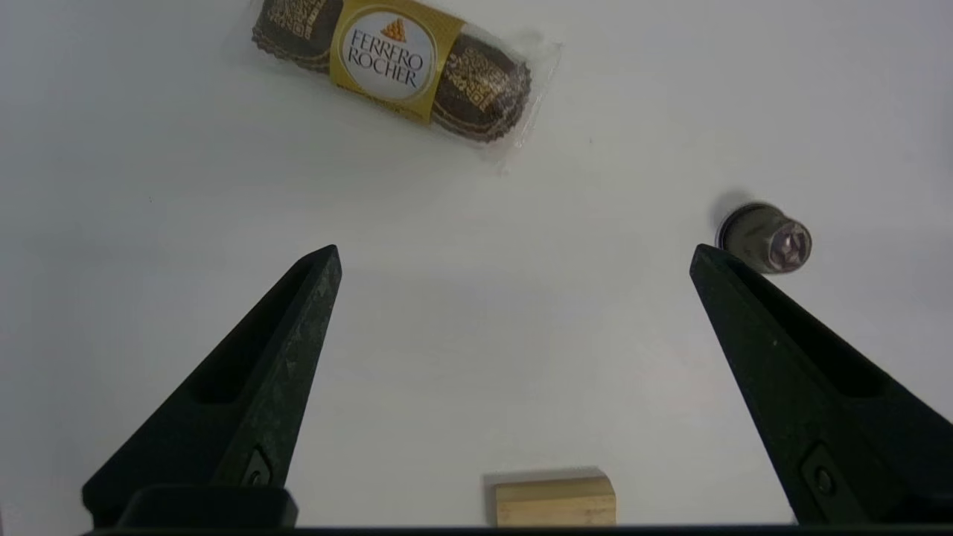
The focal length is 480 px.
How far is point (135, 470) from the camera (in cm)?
6.3
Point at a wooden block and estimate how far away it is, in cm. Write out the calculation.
Pixel: (551, 503)
Opposite edges: (496, 502), (616, 501)
Size in the image = √((616 - 496)² + (502 - 501)²) = 120 px
Physical size ≈ 6.0 cm
Distance = focal length × physical size / size in the image = 480 × 6.0 / 120 = 24.0 cm
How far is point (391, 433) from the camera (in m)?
0.247
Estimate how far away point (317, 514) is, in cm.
25.4
